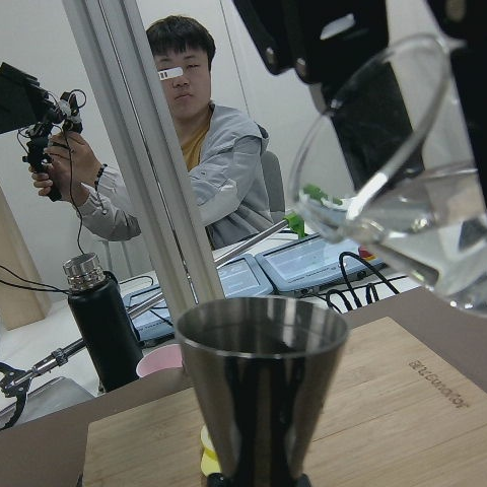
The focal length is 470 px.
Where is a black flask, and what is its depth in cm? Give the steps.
Position in the image: (95, 303)
Endpoints: (79, 329), (125, 310)
Span in pixels = √((125 - 79)² + (329 - 310)²) = 50 px
True span ≈ 6.7 cm
Distance from the camera = focal length × true span / span in pixels = 470 × 6.7 / 50 = 63.0 cm
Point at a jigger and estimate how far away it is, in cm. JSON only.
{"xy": [285, 339], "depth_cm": 14.4}
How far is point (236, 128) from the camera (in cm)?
124.9
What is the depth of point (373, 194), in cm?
12.7
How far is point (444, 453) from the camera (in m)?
0.33
